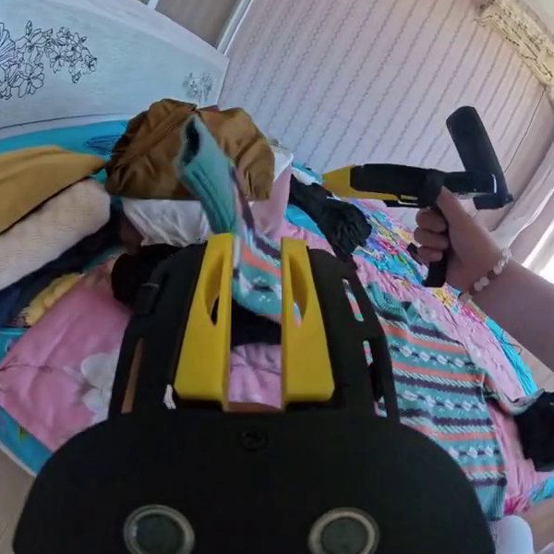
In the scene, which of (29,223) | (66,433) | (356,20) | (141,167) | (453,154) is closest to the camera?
(66,433)

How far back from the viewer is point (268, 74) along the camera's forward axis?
180.0 cm

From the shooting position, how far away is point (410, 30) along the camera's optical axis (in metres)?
1.383

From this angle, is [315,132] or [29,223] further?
[315,132]

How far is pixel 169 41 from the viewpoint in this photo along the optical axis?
93.6 cm

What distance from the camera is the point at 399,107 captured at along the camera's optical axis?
181.6 centimetres

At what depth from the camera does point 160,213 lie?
0.507 meters

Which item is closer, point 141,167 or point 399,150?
point 141,167

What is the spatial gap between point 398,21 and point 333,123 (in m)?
1.144

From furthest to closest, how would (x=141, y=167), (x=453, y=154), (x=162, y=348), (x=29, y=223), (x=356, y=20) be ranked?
(x=453, y=154) → (x=356, y=20) → (x=141, y=167) → (x=29, y=223) → (x=162, y=348)

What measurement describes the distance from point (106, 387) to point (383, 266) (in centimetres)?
123.1

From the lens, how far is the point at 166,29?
855mm

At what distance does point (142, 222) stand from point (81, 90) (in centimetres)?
76.6

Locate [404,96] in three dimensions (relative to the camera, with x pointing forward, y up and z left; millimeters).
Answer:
(1750, 1515, -1153)

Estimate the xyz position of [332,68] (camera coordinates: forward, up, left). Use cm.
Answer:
(171.5, 173.1, -50.5)

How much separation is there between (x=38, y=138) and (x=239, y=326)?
90.2cm

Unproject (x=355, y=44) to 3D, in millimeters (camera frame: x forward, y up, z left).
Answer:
(1561, 1906, -700)

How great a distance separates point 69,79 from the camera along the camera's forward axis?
1.858 ft

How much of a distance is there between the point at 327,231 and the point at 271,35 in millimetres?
1893

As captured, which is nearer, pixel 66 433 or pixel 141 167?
pixel 66 433

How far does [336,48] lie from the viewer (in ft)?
5.264

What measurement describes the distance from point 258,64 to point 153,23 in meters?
1.274

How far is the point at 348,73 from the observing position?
1720 mm
